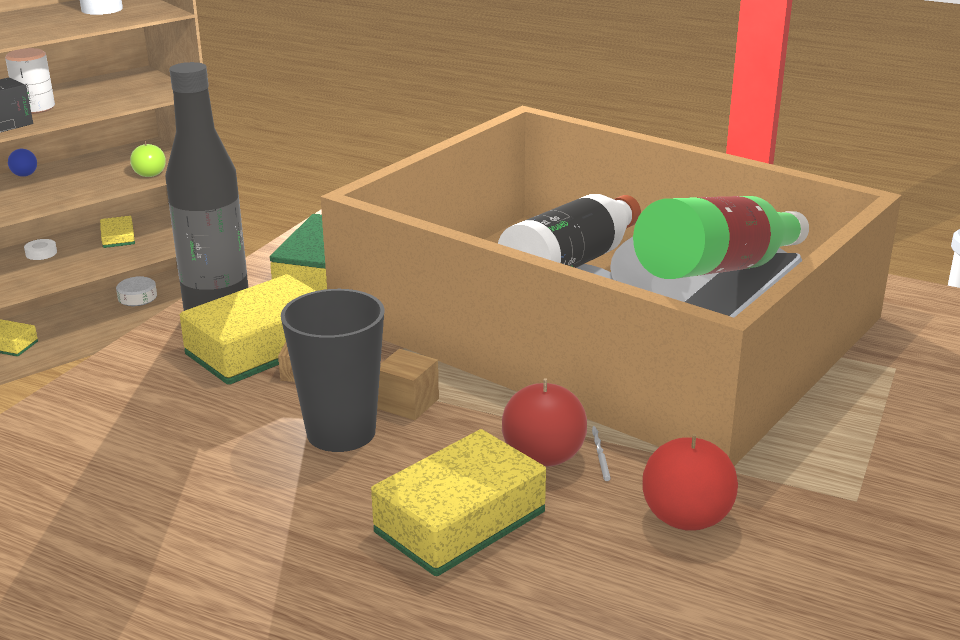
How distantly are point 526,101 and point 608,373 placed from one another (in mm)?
3097

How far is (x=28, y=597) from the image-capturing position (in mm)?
787

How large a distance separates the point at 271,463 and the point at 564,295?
0.833 ft

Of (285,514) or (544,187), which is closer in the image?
(285,514)

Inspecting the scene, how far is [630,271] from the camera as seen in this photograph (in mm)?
1081

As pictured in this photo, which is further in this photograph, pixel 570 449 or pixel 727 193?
pixel 727 193

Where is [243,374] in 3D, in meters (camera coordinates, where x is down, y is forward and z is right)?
(0.045, 1.019, -0.197)

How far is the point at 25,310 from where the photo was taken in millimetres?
2677

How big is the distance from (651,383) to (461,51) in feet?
12.060

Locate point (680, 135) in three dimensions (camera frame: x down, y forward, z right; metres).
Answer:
(-0.550, 3.657, 0.598)

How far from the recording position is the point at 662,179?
118.0 cm

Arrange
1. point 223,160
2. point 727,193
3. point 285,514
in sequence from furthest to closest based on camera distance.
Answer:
point 727,193, point 223,160, point 285,514

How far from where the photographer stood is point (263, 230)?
10.071 feet

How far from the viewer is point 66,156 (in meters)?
2.602

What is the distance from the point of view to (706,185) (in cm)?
115.3

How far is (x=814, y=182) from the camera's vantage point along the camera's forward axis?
3.555 feet

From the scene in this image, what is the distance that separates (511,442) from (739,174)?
389 millimetres
